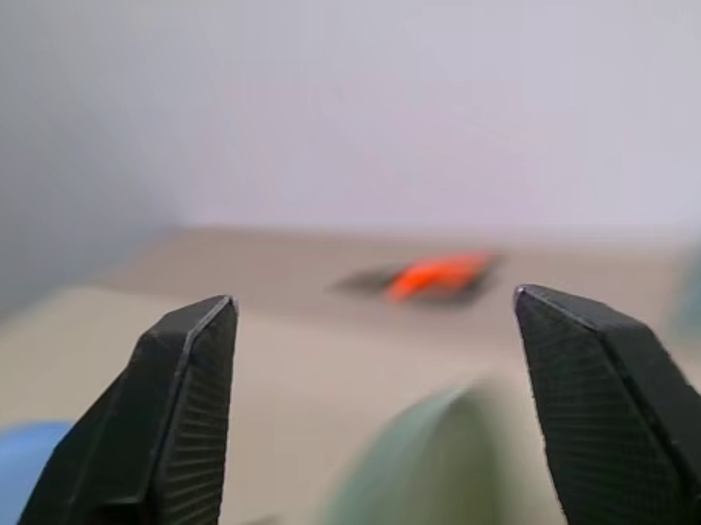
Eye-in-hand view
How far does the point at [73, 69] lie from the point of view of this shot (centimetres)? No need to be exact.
87 centimetres

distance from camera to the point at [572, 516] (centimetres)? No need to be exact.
8 centimetres

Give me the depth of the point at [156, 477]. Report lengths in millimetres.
59 millimetres

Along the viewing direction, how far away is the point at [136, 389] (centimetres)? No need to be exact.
7 centimetres

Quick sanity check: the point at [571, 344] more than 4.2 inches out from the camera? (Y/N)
N

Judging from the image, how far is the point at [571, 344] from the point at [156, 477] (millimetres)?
55 millimetres

